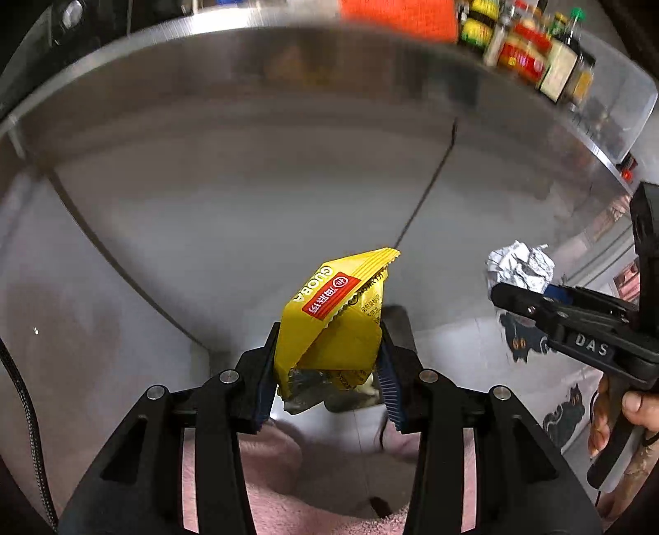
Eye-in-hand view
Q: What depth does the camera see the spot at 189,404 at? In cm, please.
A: 6.4 cm.
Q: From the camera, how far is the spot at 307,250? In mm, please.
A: 296 mm.
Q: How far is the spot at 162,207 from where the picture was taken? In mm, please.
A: 194 mm.
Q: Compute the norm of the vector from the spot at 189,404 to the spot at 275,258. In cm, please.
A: 24.2 cm.
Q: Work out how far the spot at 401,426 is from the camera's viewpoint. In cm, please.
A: 6.2 cm.
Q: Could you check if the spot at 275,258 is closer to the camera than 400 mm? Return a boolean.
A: True
